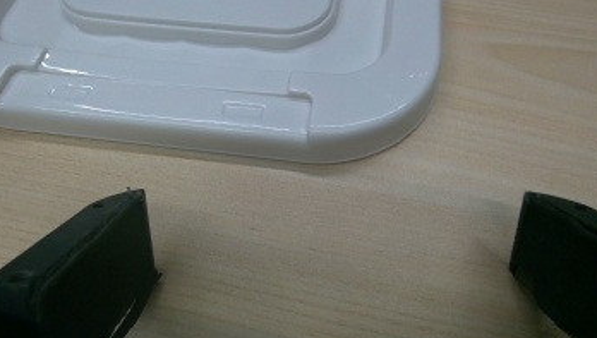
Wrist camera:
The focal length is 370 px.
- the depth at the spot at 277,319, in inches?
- roughly 3.6 in
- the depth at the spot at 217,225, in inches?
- roughly 4.0 in
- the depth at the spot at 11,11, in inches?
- roughly 5.2 in
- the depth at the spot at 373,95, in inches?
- roughly 4.3 in
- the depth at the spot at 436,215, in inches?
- roughly 4.1 in
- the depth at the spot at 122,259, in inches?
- roughly 2.8 in
